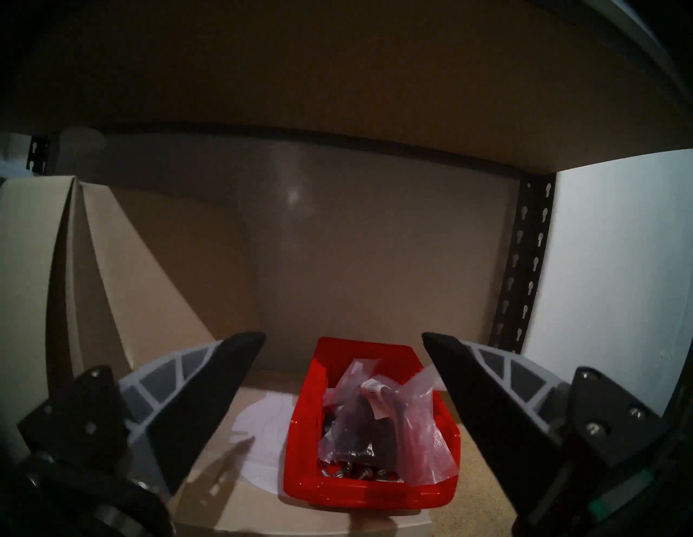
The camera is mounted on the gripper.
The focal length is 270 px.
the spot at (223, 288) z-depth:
0.268 m.
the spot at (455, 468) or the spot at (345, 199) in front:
The spot at (455, 468).
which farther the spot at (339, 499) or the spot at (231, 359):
The spot at (339, 499).
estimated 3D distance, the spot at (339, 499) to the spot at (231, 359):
0.123 m.
